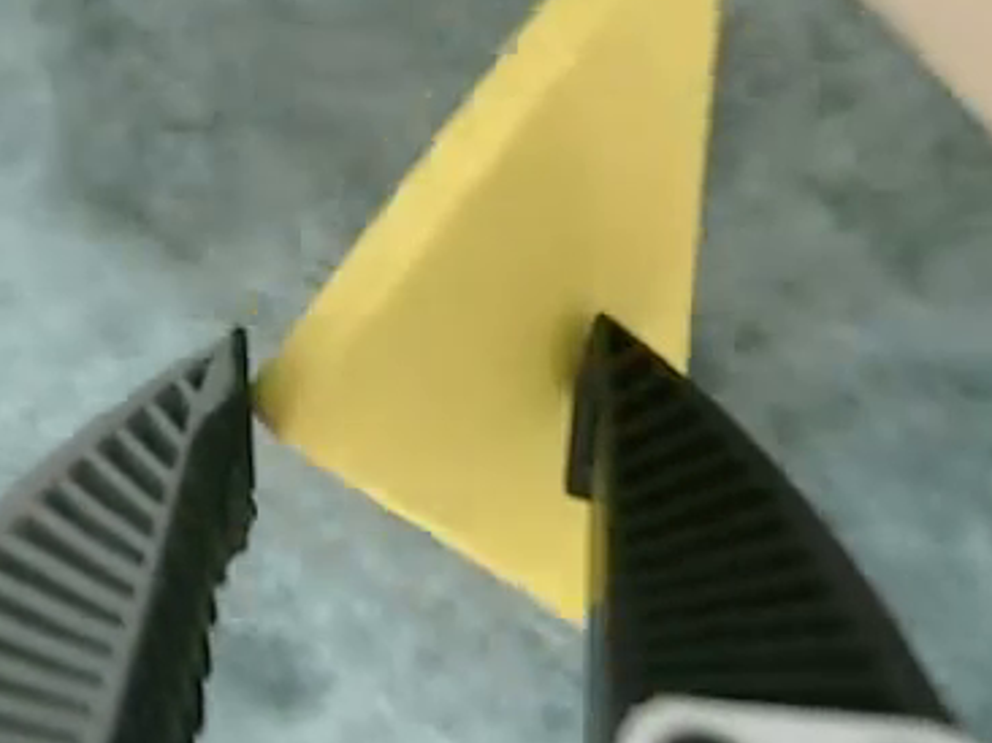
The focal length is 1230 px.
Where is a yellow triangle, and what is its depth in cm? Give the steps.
Pixel: (546, 212)
Opposite edges: (408, 517), (717, 19)
Apparent span = sqrt((717 - 408)^2 + (517 - 19)^2) = 586 px
Physical span: about 5.5 cm
Depth = focal length * physical span / apparent span = 1230 * 5.5 / 586 = 11.5 cm
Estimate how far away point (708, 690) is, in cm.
8.0
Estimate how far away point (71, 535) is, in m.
0.09
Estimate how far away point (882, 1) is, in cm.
11.3
